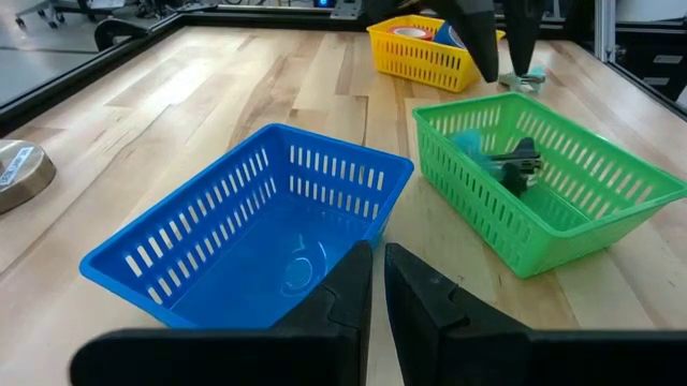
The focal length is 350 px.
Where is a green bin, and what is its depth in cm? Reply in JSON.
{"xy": [558, 204], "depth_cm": 28.1}
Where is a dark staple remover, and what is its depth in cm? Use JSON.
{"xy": [515, 160], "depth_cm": 27.5}
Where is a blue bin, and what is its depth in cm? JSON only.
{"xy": [252, 232], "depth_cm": 25.7}
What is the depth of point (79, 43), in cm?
298.2
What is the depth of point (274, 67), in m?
0.525
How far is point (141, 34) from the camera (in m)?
0.576
